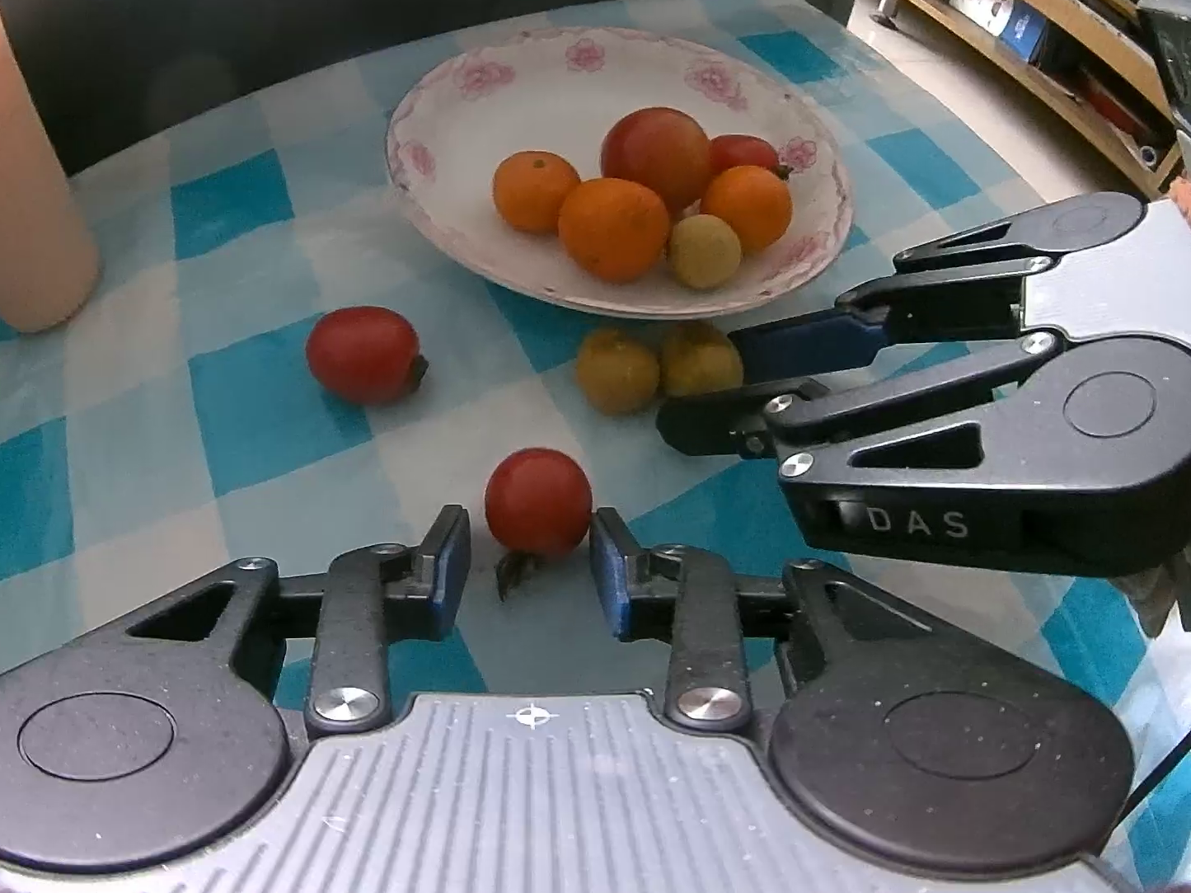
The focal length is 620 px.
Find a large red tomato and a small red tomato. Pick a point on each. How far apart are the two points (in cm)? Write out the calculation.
Large red tomato: pixel (655, 156), depth ~ 20.4 cm
Small red tomato: pixel (537, 500), depth ~ 14.4 cm
Offset across the image ~ 11.5 cm
Depth offset = 20.4 - 14.4 = 6.0 cm
Distance = sqrt(offset across the image**2 + depth offset**2) = sqrt(11.5**2 + 6.0**2) = 13.0 cm
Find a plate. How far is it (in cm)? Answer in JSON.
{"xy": [533, 63], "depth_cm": 26.9}
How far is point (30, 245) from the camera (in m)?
0.175
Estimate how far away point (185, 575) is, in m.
0.157
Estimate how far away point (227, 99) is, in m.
0.281
